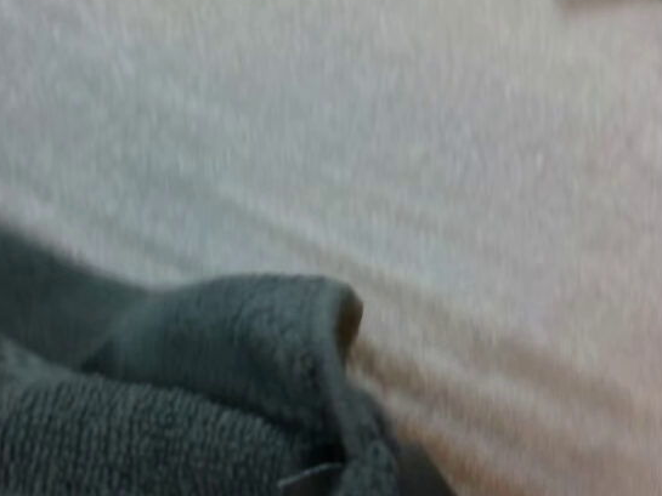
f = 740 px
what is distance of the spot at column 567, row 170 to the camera about 44.4 cm
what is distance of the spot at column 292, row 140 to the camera about 44.0 cm
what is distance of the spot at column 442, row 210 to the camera about 43.3 cm
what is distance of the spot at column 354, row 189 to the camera about 43.3 cm
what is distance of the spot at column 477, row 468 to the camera about 39.6 cm
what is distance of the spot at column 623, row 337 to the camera about 41.9 cm
